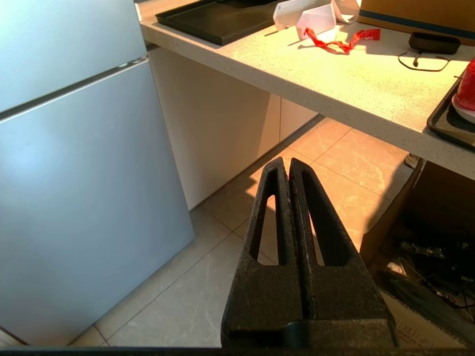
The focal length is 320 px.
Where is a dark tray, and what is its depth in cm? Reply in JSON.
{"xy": [220, 21], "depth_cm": 77.2}
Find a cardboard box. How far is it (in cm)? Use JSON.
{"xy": [458, 19], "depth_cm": 65.9}
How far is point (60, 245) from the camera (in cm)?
83.3
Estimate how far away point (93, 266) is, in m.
0.96
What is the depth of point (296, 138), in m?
1.78
